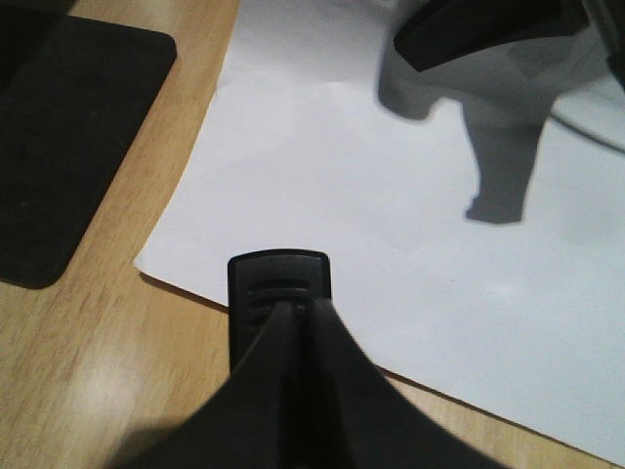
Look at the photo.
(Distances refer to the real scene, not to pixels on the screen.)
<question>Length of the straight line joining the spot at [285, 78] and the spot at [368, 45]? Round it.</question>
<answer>My estimate is 5 centimeters.</answer>
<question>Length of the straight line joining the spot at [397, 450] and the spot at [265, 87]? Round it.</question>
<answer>My estimate is 25 centimeters.</answer>
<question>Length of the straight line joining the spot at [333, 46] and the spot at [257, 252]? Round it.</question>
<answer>My estimate is 19 centimeters.</answer>
